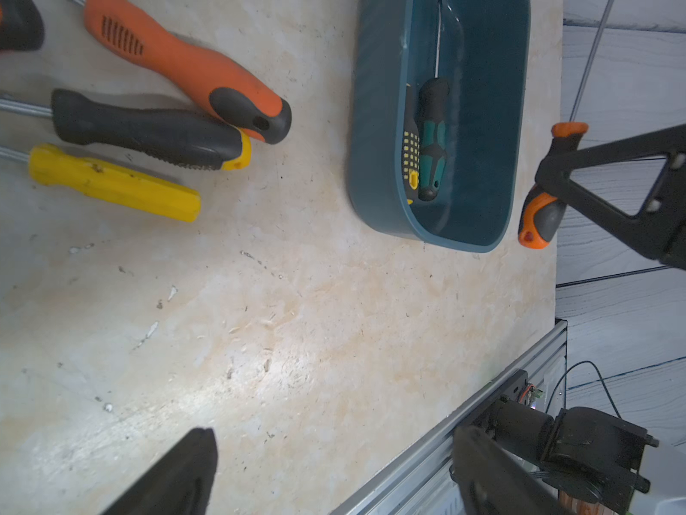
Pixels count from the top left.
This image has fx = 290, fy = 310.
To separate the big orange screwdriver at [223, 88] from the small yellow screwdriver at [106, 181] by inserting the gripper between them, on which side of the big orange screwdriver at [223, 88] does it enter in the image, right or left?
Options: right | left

left

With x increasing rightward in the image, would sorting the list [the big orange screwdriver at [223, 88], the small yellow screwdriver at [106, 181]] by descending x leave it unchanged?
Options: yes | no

yes

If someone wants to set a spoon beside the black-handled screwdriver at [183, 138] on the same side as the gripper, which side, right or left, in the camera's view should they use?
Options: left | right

right

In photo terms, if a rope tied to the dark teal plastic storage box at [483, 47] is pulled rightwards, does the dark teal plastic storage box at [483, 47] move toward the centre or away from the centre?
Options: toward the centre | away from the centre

away from the centre

